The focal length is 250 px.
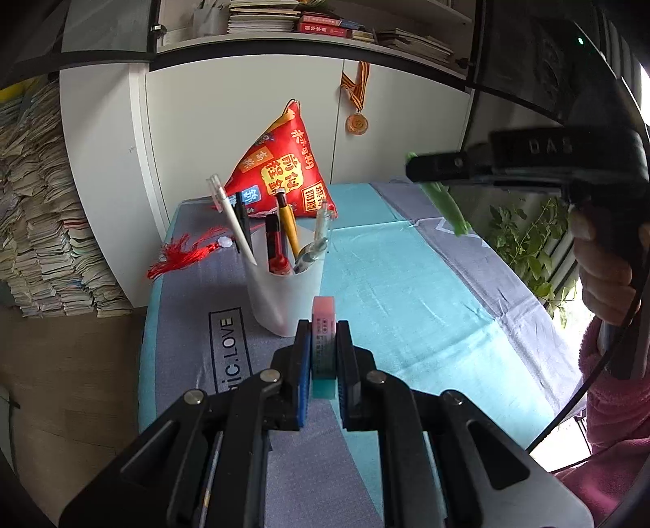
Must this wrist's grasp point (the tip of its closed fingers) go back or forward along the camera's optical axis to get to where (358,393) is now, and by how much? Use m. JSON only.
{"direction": "back", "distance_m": 0.058}

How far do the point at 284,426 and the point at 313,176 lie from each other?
365mm

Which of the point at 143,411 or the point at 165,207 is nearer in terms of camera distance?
the point at 143,411

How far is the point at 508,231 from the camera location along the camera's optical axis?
574mm

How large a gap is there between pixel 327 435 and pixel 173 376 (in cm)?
15.8

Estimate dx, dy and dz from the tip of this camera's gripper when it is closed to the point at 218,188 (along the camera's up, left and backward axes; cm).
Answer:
(9.2, 8.1, -3.8)

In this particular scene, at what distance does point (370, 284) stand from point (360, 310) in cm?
4.7

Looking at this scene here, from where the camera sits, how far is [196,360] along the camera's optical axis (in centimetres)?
21.6

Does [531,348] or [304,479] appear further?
[531,348]

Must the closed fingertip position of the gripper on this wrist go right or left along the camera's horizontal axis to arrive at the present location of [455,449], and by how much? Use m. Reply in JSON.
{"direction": "right", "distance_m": 0.034}

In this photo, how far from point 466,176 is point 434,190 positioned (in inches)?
1.24

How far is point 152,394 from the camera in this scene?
175 millimetres

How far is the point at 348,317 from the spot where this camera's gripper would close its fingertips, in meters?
0.156

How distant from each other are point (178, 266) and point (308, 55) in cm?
60.0

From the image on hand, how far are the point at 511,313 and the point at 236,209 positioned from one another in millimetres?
391

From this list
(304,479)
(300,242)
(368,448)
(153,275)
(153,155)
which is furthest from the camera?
(153,155)

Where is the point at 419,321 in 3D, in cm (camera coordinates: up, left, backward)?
(-6.9, -11.4, -28.5)

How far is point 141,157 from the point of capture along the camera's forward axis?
45.9 centimetres

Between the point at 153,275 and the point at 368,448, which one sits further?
the point at 153,275

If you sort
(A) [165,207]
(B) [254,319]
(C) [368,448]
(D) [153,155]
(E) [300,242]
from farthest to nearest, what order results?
(A) [165,207] → (D) [153,155] → (B) [254,319] → (E) [300,242] → (C) [368,448]

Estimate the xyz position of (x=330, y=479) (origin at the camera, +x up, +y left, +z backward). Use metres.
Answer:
(-0.178, -0.003, -0.149)

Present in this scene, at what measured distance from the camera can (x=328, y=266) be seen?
34.4 centimetres

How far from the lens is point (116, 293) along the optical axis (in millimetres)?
725

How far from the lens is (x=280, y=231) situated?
237 mm

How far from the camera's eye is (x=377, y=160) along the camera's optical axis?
76.1 cm

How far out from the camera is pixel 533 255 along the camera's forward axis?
0.589 metres

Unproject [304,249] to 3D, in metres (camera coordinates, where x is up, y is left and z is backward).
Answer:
(0.012, 0.018, -0.198)
